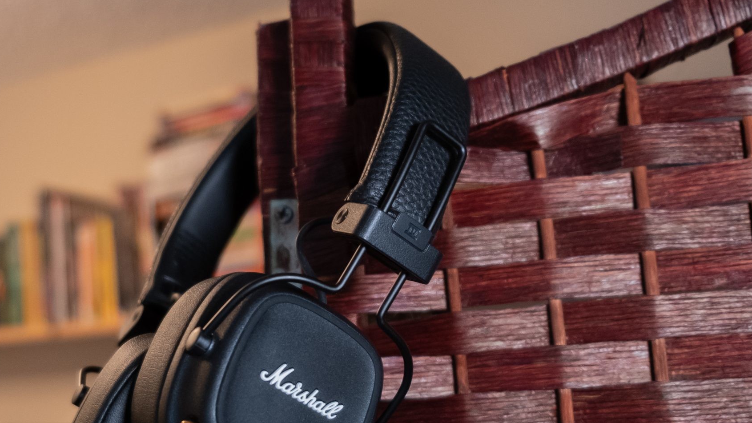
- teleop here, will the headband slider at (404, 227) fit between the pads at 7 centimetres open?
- Yes.
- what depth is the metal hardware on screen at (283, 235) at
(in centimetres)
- 39.7 centimetres.
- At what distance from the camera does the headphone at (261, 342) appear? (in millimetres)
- 296 millimetres.
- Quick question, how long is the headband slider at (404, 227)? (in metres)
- 0.048 metres.
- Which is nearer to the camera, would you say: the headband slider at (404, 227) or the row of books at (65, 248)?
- The headband slider.
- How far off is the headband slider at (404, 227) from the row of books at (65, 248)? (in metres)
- 1.239 metres.
